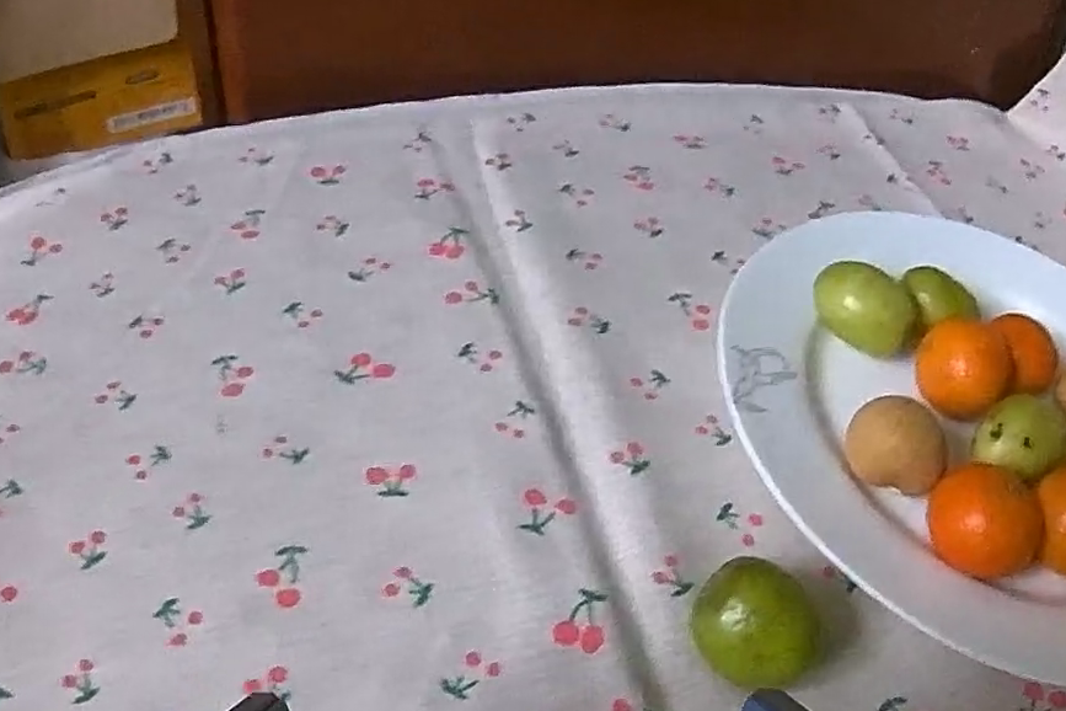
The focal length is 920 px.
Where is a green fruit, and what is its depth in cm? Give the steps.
Position in the image: (753, 621)
Edges: (708, 579), (802, 673)
Size in the image = sqrt((802 - 708)^2 + (673 - 579)^2) = 133 px
Physical size: about 3.2 cm
Depth = focal length * physical size / size in the image = 920 * 3.2 / 133 = 22.1 cm
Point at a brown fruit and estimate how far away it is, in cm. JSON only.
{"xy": [896, 443], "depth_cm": 23.6}
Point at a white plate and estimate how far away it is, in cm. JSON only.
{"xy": [794, 383], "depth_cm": 27.0}
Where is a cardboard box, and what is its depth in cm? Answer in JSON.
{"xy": [84, 54], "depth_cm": 42.8}
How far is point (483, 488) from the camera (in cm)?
25.0
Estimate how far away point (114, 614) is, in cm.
21.7
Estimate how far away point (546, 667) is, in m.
0.22
